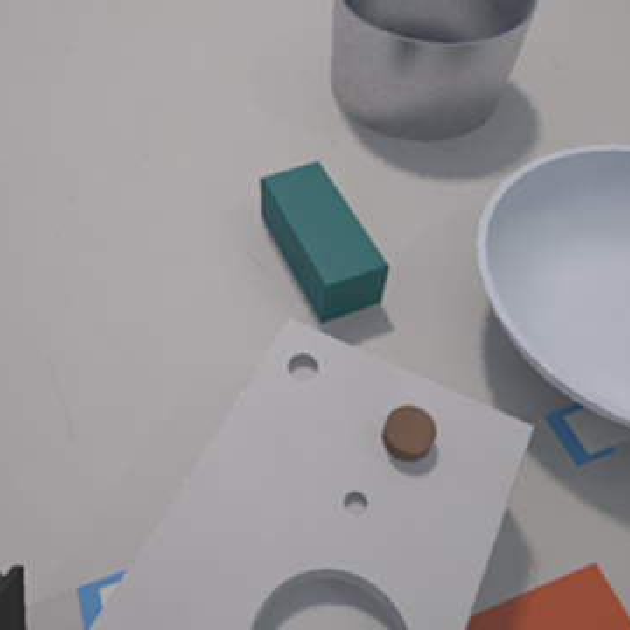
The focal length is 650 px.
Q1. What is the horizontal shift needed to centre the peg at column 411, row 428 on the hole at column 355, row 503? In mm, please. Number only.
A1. 23

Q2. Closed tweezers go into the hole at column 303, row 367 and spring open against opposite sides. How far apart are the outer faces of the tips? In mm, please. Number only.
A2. 9

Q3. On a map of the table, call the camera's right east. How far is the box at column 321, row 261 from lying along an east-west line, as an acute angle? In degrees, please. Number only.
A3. 65

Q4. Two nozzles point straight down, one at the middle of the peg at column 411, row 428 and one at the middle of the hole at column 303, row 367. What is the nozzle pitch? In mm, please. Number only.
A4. 36

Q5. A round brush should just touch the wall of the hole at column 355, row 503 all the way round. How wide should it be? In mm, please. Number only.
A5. 6

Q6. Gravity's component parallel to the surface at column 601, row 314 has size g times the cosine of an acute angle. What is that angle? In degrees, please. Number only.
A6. 90

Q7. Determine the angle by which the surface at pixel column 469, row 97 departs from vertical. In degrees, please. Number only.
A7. 3

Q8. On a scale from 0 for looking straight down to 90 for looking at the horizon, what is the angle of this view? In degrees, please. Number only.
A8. 35

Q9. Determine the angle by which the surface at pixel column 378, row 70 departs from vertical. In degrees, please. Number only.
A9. 2

